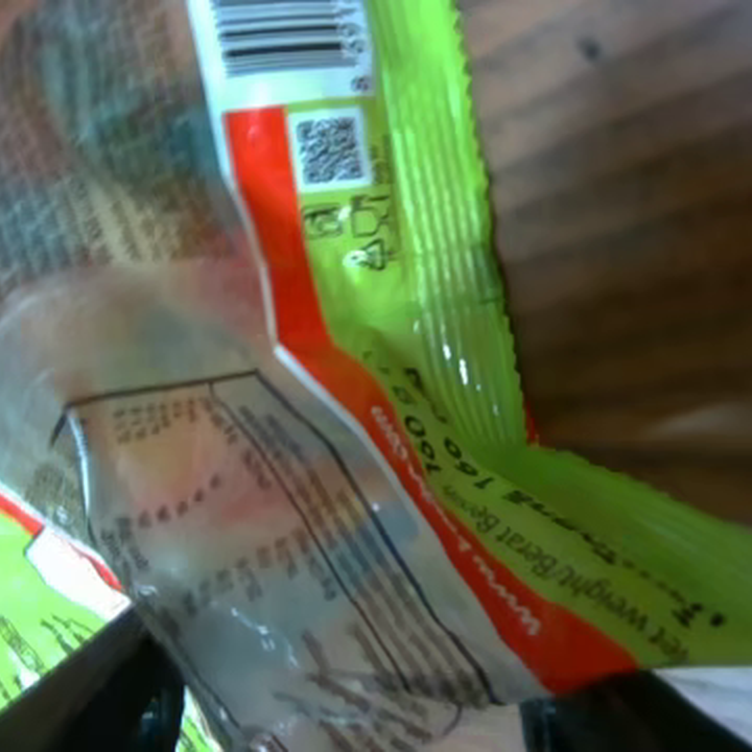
which closer to fingertip, the packet @ (134, 387) or the barcode @ (283, 34) -> the packet
